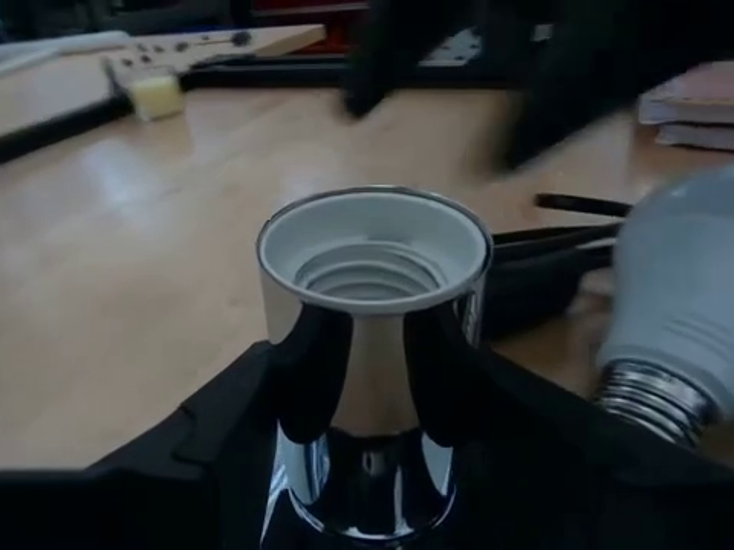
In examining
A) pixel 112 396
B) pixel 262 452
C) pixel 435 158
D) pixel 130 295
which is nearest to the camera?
pixel 262 452

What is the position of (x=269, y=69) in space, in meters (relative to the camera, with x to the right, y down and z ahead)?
(-0.105, -0.221, 0.526)

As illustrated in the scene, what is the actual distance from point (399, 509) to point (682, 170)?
268mm

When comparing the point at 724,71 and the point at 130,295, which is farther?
the point at 724,71

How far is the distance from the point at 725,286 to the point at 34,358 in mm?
228

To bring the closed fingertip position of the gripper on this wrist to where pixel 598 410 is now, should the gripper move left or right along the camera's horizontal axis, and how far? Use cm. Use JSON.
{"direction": "right", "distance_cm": 3.4}

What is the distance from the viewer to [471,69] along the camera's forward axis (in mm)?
450

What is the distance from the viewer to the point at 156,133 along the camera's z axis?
1.403ft

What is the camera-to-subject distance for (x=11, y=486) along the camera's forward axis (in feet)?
0.109

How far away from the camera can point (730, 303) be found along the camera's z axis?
0.424 ft

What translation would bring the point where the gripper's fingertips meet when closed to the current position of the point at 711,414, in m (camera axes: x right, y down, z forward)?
(0.081, 0.013, 0.014)

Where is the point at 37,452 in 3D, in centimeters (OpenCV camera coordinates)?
(-10.4, 5.6, 14.5)

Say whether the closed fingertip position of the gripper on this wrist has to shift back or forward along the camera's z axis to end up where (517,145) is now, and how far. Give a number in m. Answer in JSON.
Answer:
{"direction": "forward", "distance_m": 0.039}

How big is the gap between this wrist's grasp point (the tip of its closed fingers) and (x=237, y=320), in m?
0.101

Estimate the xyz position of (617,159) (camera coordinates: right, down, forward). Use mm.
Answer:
(147, -68, 306)

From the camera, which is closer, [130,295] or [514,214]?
[130,295]

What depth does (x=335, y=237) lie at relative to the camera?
0.332ft

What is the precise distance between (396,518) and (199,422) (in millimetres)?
58

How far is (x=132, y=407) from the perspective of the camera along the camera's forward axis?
16.0 centimetres

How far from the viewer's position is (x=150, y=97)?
45.7 centimetres

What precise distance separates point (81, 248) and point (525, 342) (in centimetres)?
22.9

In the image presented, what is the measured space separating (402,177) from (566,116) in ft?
0.540

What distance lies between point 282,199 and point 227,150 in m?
0.114

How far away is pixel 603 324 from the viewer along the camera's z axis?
18.4cm

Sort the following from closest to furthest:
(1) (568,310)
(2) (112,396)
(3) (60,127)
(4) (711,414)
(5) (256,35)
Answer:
(4) (711,414) < (2) (112,396) < (1) (568,310) < (3) (60,127) < (5) (256,35)

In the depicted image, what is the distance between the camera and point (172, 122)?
452mm

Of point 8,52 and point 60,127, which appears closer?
point 60,127
